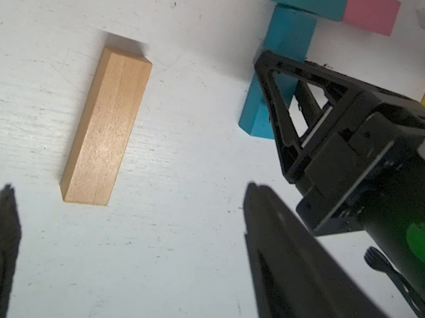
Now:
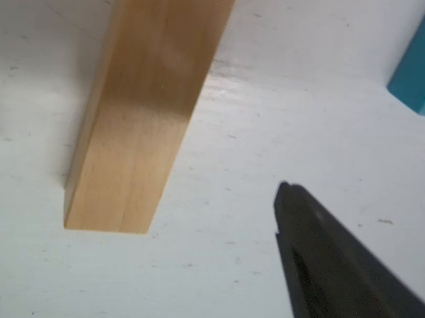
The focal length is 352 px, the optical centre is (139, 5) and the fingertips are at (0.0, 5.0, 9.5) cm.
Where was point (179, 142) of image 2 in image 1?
[124, 152]
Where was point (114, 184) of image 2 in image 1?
[91, 175]
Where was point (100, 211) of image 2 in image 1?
[82, 191]
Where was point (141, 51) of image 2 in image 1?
[107, 100]
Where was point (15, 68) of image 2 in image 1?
[42, 109]
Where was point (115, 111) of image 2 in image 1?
[93, 132]
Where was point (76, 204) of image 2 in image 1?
[70, 187]
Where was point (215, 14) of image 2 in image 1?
[141, 81]
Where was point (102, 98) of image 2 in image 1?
[86, 125]
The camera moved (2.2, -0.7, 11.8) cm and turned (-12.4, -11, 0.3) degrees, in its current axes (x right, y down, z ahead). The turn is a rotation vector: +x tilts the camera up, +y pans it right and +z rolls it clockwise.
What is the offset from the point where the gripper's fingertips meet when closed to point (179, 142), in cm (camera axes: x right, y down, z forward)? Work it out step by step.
Same point in image 1: (124, 152)
Lens distortion: small, but non-square pixels can throw off triangulation
Depth by eye ≈ 11.1 cm
Right of the camera ≈ 1.3 cm
Down from the camera ≈ 4.0 cm
Offset = (right, down, depth) - fingertips = (1.3, 4.0, 11.1) - (0.0, 5.0, 9.5) = (1.3, -1.0, 1.6) cm
Between the fingers? no
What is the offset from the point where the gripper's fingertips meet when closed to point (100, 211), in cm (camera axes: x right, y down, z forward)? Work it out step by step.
Same point in image 1: (82, 191)
Lens distortion: small
With the camera's turn undone = (82, 191) rotated by (12.4, 11, -0.3) degrees = (153, 101)
Parallax in y = 101 - 211 = -110 px
Pixels from centre = 101 - 5 = 96 px
Depth = (focal length * move down - pixels from centre * move ahead) / parallax = (352 * (-0.7) - 96 * 11.8) / (-110) = (-246.4 - 1132.8) / (-110) = -1379.2 / (-110) = 12.5 cm
Right of the camera ≈ -1.4 cm
Down from the camera ≈ 6.9 cm
Offset = (right, down, depth) - fingertips = (-1.4, 6.9, 12.5) - (0.0, 5.0, 9.5) = (-1.4, 1.9, 3.0) cm
Between the fingers? no
